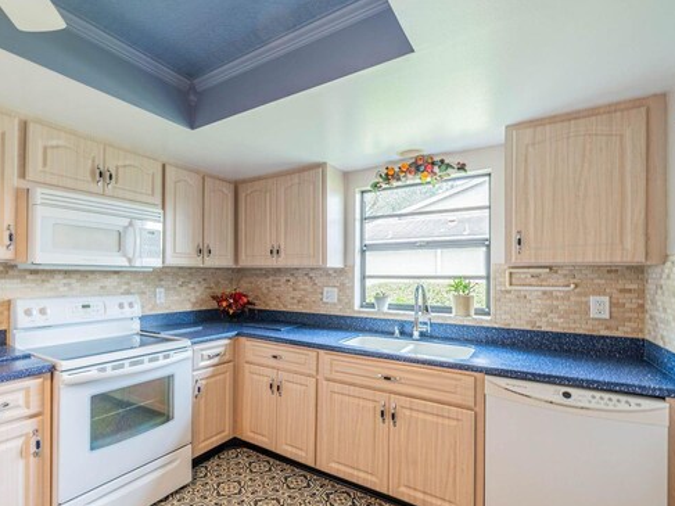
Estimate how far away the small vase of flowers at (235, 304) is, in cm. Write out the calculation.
Edges: (215, 303), (255, 303)
Actual size ≈ 34.5 cm
Size in pixels = 255 - 215 = 40 px
Focal length ≈ 380 px
Distance = focal length × actual size / size in pixels = 380 × 34.5 / 40 = 327.8 cm
